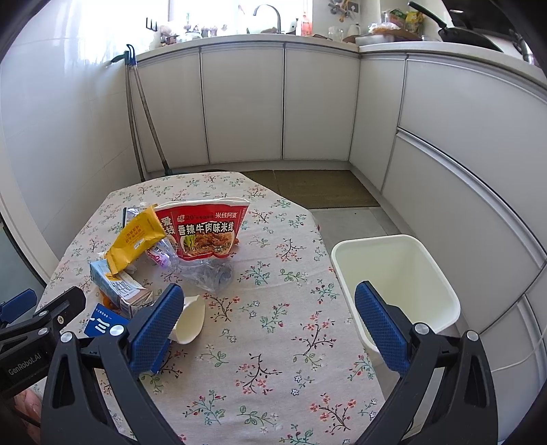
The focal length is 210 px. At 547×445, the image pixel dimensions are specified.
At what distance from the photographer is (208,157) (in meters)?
1.079

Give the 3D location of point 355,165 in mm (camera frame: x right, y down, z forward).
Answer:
(463, -322, 1105)

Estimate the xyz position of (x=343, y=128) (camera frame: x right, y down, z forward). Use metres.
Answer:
(0.390, -0.523, 1.048)

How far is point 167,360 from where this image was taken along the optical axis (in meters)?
0.204

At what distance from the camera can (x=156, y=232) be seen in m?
0.304

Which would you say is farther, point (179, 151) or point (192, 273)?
point (179, 151)

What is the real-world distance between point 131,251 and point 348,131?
1156 mm

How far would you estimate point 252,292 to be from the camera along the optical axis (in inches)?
11.80

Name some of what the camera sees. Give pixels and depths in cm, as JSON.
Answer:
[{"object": "white bin", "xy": [397, 277], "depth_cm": 42.5}]

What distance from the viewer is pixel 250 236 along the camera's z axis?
396mm

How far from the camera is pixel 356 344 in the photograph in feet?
0.749

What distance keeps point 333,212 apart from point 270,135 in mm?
516

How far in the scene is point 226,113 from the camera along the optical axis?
0.939 meters

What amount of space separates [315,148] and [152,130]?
847 mm

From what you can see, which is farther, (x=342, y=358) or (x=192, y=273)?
(x=192, y=273)

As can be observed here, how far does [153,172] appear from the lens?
1.066 meters

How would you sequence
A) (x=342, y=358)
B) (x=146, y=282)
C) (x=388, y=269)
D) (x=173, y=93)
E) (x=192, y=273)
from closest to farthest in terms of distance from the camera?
1. (x=342, y=358)
2. (x=192, y=273)
3. (x=146, y=282)
4. (x=388, y=269)
5. (x=173, y=93)

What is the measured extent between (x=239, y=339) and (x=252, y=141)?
100.2cm
